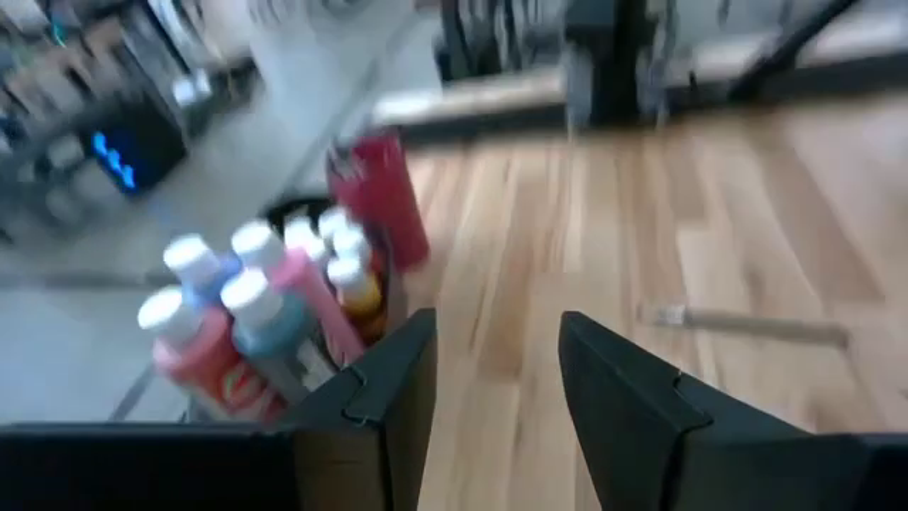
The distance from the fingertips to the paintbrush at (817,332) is 33.5 cm.
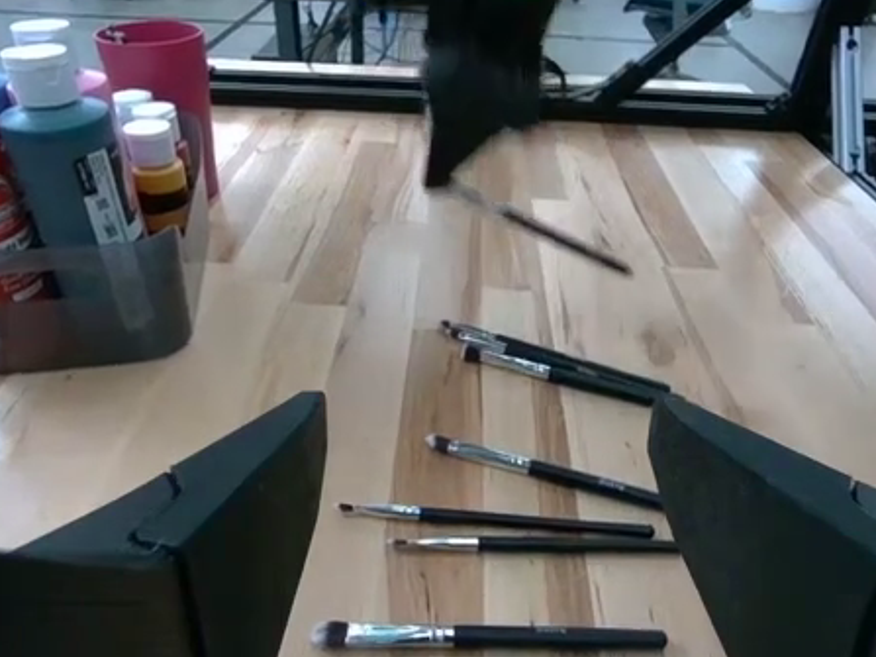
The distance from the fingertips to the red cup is 44.8 cm.
